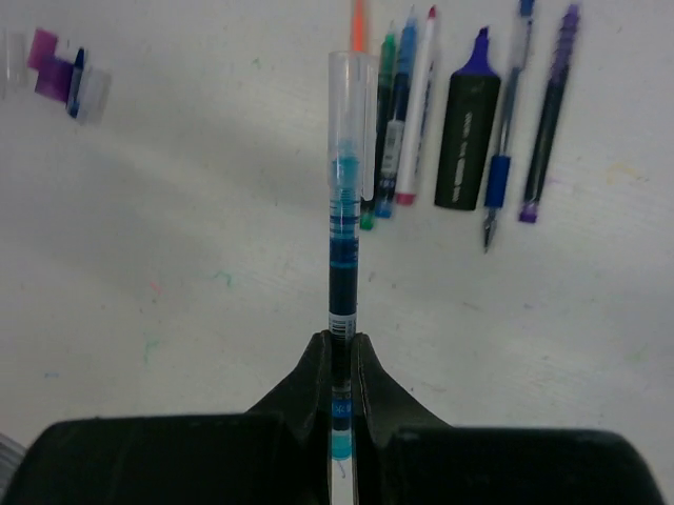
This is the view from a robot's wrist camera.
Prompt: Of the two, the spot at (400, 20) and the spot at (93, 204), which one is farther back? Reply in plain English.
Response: Of the pair the spot at (400, 20) and the spot at (93, 204), the one farther out is the spot at (93, 204).

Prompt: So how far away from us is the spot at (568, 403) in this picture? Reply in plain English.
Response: The camera is separated from the spot at (568, 403) by 24.4 centimeters.

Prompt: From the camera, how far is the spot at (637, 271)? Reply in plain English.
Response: The z-distance from the camera to the spot at (637, 271) is 22.5 centimeters.

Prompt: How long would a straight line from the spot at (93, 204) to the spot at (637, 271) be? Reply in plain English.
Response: The distance from the spot at (93, 204) to the spot at (637, 271) is 37.2 centimeters.

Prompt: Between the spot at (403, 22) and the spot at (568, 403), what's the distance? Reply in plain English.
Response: distance from the spot at (403, 22) to the spot at (568, 403) is roughly 24.5 centimeters

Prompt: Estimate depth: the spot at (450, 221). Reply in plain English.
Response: The spot at (450, 221) lies at roughly 24.9 centimeters from the camera.

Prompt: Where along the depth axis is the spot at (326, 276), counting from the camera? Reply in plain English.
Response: The estimated depth of the spot at (326, 276) from the camera is 27.4 centimeters.

